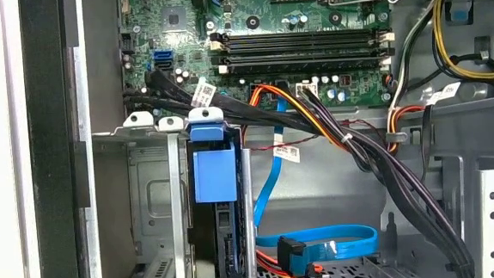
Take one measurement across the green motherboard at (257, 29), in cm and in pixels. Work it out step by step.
Physical size: about 23.8 cm
Opposite edges: (120, 29), (386, 29)
Size in pixels = 386 - 120 = 266 px
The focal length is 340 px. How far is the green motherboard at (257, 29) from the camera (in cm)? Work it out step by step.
Depth = focal length * physical size / size in pixels = 340 * 23.8 / 266 = 30.4 cm
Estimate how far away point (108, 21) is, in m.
0.273
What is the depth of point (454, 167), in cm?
23.8
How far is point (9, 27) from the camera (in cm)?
32.8
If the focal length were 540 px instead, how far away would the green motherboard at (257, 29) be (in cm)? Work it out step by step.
Depth = focal length * physical size / size in pixels = 540 * 23.8 / 266 = 48.3 cm
